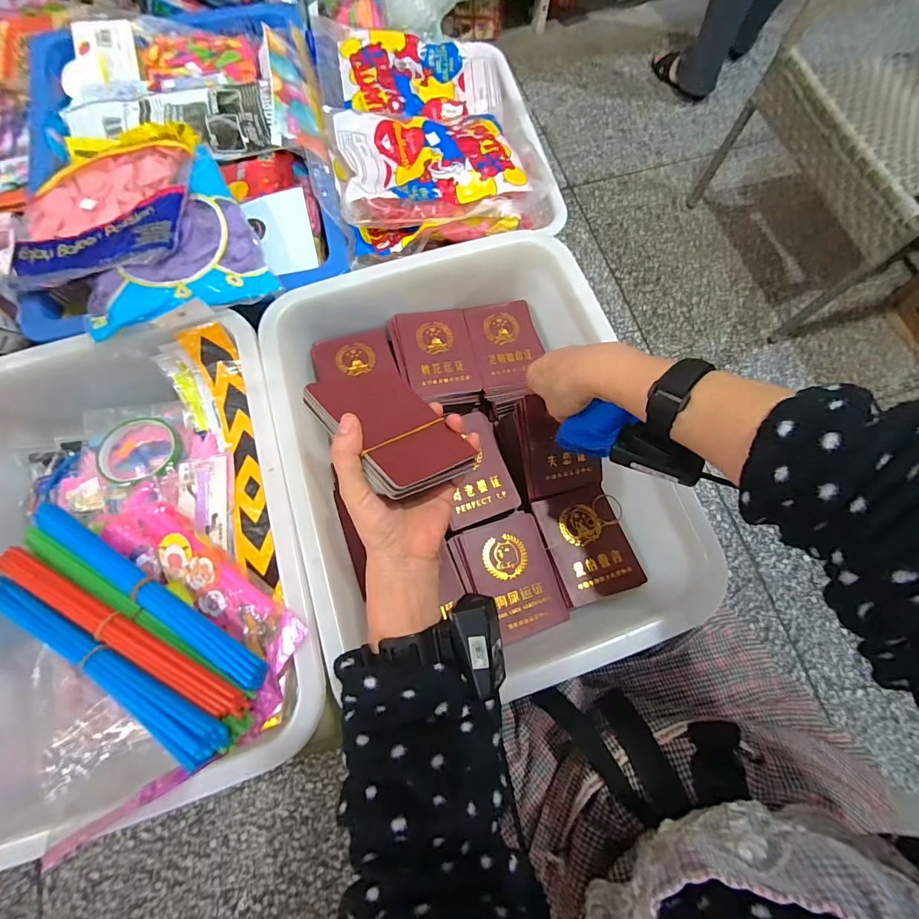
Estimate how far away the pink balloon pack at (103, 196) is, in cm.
50.4
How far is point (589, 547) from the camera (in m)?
0.481
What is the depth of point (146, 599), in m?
0.408
